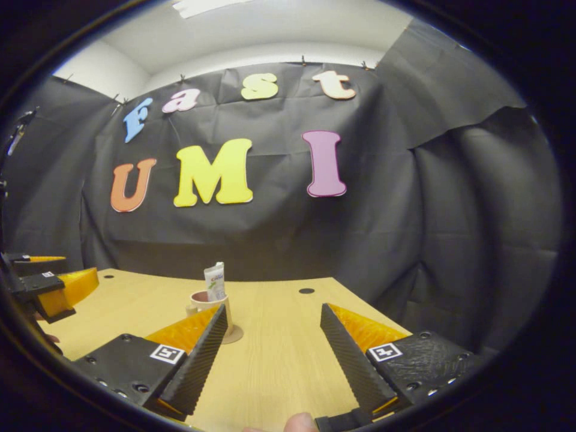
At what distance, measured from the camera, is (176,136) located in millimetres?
826

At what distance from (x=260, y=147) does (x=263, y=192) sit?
9.35 inches

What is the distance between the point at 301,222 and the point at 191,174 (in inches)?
21.52

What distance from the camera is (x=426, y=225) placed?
24.75 inches

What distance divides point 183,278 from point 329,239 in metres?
0.65

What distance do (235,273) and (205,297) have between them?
39.0 centimetres

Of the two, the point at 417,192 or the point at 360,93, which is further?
the point at 360,93

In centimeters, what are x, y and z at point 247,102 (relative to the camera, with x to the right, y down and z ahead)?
(-20.4, -69.3, 85.3)

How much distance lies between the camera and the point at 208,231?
731 mm

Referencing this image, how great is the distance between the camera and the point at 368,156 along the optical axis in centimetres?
74.1

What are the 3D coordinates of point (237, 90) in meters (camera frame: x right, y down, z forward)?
(-0.272, -0.832, 0.863)

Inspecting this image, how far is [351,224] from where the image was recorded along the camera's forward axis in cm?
73.0

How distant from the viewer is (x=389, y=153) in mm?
722

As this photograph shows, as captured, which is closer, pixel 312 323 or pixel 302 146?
pixel 312 323

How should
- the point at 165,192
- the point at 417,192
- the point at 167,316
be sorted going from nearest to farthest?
the point at 167,316
the point at 417,192
the point at 165,192

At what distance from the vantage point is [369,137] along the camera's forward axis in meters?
0.75

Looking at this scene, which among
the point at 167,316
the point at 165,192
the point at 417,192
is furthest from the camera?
the point at 165,192

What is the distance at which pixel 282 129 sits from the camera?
0.81 metres

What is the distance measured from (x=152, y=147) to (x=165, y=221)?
525 millimetres

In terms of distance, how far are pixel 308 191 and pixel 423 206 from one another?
49.1 cm

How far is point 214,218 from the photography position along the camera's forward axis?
741mm

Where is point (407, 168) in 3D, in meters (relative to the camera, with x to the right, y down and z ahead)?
(0.513, -0.231, 0.690)

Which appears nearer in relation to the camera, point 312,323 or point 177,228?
point 312,323
